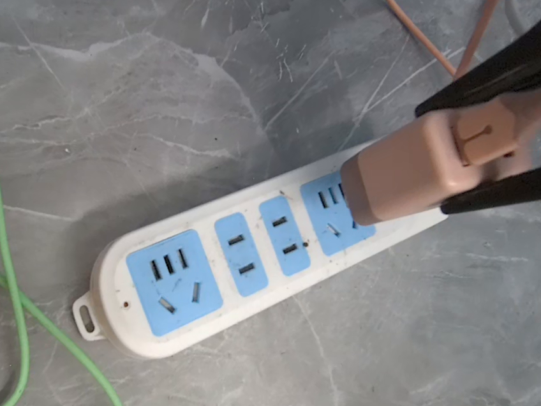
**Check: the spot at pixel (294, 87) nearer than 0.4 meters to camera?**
yes

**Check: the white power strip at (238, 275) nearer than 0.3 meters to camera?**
yes

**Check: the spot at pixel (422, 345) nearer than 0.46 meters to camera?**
yes

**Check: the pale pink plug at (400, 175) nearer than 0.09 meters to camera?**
no

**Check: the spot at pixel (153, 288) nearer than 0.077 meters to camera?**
no

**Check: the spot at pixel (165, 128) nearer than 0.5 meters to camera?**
yes

